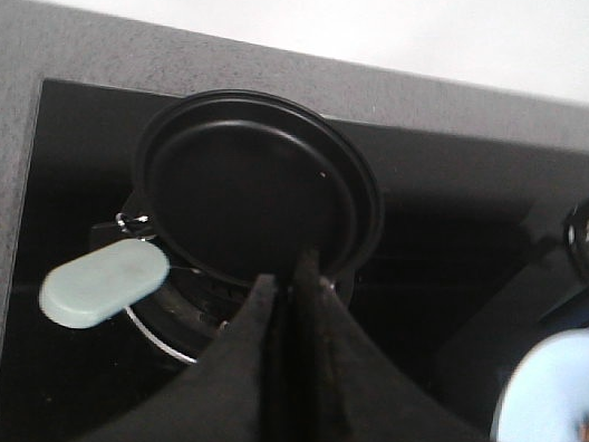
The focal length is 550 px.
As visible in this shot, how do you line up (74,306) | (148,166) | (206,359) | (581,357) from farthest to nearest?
(581,357), (148,166), (74,306), (206,359)

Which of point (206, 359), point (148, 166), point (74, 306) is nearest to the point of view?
point (206, 359)

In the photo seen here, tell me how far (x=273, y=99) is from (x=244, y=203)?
85 millimetres

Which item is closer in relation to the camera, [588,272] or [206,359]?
[206,359]

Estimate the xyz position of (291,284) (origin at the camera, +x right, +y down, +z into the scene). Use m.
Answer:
(-0.001, 0.014, 0.126)

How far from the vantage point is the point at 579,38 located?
0.645m

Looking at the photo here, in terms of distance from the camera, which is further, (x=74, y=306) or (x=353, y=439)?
(x=74, y=306)

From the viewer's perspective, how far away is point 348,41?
23.41 inches

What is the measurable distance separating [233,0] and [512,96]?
38.5 centimetres

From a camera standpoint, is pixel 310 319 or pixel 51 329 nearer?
pixel 310 319

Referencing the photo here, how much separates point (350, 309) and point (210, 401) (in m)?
0.353

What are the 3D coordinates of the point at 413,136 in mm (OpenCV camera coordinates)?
(126, -89, 575)

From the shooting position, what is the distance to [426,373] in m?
0.404

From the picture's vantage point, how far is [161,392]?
0.238 ft

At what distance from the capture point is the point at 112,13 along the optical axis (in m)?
0.524

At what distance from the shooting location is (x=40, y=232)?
1.220 ft

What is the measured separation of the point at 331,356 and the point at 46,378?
0.948ft

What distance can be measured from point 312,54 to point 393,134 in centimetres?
13.1

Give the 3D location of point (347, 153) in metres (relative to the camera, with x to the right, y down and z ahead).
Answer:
(0.038, -0.049, 0.391)

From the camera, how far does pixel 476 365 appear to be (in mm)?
421

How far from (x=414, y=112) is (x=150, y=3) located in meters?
0.299

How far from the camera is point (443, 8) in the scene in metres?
0.576

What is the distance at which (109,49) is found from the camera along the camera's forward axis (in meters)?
0.496
